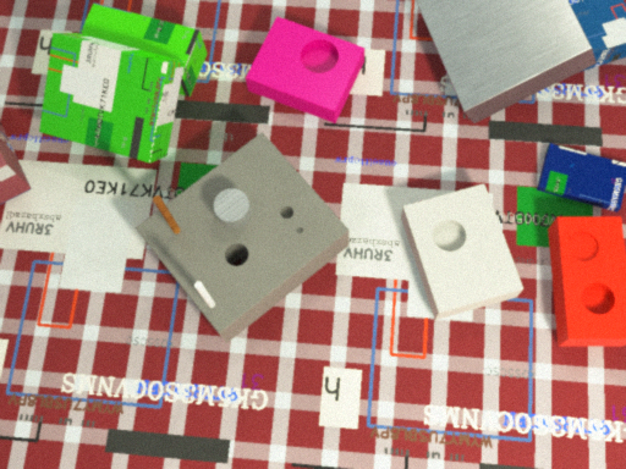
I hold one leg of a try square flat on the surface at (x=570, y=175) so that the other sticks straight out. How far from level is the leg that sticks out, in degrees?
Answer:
90°
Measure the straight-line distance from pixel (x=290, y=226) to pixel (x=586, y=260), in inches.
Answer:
8.5 in
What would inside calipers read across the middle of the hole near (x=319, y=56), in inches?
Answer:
1.2 in
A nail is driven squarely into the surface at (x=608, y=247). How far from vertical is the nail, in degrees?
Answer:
0°
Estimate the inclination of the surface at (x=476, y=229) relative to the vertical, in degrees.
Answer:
90°
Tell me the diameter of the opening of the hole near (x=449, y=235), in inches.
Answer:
1.0 in
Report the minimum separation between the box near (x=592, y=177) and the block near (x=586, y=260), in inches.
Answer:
0.6 in
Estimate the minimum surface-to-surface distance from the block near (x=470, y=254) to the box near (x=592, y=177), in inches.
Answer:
1.7 in
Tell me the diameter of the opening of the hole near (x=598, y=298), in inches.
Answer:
0.9 in
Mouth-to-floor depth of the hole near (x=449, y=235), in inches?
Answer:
0.4 in
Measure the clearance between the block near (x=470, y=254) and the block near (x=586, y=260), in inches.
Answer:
1.1 in
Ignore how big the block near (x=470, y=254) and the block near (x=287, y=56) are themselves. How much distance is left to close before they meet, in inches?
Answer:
3.8 in
